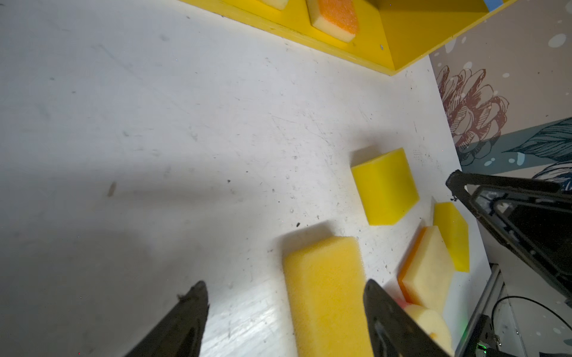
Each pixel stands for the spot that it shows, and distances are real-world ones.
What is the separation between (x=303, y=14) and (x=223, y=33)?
0.106 metres

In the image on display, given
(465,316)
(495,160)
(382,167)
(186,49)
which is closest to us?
(186,49)

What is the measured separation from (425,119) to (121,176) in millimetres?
520

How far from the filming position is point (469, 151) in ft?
1.798

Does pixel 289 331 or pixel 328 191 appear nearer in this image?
pixel 289 331

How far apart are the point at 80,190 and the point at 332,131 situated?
0.712ft

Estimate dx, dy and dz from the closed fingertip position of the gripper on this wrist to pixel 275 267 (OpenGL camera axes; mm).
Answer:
(-7, -19, -67)

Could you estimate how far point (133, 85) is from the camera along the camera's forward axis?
0.129 m

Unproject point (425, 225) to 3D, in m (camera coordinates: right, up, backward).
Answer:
(0.230, -0.078, -0.328)

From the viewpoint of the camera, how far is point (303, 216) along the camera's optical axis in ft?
0.615

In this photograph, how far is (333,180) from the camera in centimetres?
22.1

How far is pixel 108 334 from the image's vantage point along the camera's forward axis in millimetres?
101

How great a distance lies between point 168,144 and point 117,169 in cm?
3.1

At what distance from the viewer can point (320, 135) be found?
0.224 m

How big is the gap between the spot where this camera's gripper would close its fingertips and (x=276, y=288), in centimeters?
7.3

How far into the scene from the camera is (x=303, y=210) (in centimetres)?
18.9

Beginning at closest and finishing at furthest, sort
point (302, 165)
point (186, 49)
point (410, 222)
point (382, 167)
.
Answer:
point (186, 49)
point (302, 165)
point (382, 167)
point (410, 222)

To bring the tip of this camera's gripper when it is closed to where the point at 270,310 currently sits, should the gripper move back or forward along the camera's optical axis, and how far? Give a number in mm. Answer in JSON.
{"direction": "forward", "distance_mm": 58}

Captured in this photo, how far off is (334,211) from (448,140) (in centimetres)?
46.2

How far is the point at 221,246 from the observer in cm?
14.0

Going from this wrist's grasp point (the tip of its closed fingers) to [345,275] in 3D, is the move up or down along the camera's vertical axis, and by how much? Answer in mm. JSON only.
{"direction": "down", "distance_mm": 28}

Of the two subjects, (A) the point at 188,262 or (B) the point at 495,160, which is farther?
(B) the point at 495,160

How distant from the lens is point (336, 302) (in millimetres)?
156

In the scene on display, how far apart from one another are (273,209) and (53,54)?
0.524 ft

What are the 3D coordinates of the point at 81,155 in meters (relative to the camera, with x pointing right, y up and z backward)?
(-0.110, 0.009, -0.109)

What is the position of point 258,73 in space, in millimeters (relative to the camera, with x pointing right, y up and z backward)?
(-25, 89, -191)

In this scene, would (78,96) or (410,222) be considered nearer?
(78,96)
